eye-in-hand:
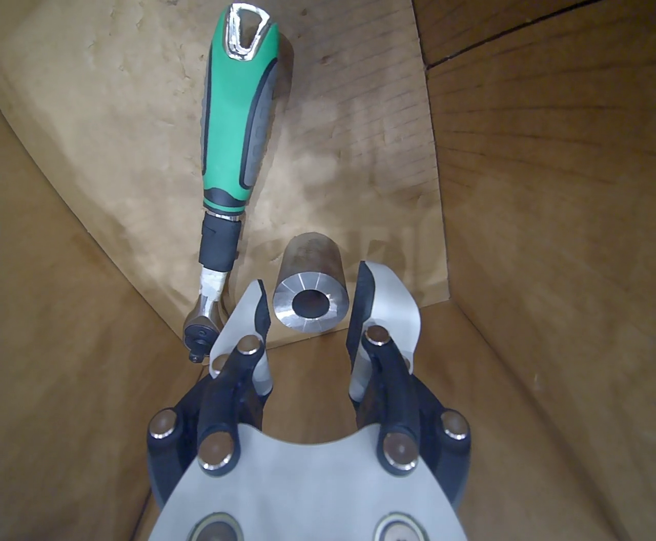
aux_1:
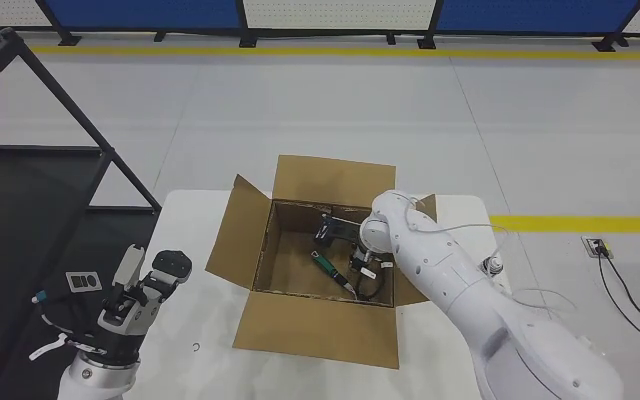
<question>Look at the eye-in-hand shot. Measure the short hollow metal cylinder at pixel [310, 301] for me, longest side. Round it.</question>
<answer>6 centimeters</answer>
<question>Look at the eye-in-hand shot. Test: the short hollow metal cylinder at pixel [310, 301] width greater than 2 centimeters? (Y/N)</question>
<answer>Y</answer>
